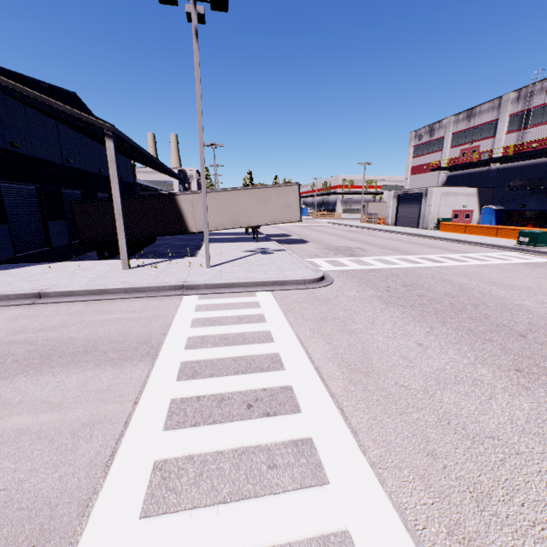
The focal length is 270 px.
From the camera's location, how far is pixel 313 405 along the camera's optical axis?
4.02 meters

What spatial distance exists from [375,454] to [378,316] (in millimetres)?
4482

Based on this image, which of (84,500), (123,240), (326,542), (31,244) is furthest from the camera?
(31,244)

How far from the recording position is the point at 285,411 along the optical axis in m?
3.90

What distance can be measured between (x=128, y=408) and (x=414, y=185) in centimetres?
5206

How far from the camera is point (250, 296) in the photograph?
8.96m

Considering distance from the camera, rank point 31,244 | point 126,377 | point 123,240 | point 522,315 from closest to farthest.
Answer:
point 126,377, point 522,315, point 123,240, point 31,244

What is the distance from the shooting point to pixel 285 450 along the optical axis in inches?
129

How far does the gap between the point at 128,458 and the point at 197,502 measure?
105cm

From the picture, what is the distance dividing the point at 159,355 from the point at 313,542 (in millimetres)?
3996

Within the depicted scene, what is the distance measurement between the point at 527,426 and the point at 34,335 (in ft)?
30.0

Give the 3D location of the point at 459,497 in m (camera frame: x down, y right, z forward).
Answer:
(2.25, 1.86, 2.74)

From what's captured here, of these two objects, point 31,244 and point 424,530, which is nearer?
point 424,530

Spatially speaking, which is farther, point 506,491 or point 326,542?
point 506,491

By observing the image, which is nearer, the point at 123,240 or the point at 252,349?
the point at 252,349

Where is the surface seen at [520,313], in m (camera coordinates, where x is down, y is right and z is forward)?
(1.10, 6.81, 7.55)

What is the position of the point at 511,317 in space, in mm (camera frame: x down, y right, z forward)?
(1169, 6320, 7262)

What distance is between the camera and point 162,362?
511 cm

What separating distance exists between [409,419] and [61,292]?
9.86 meters

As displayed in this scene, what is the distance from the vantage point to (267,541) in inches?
93.7

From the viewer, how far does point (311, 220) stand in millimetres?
63969

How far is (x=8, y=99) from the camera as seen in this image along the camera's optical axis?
13.2 m

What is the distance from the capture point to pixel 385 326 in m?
6.72
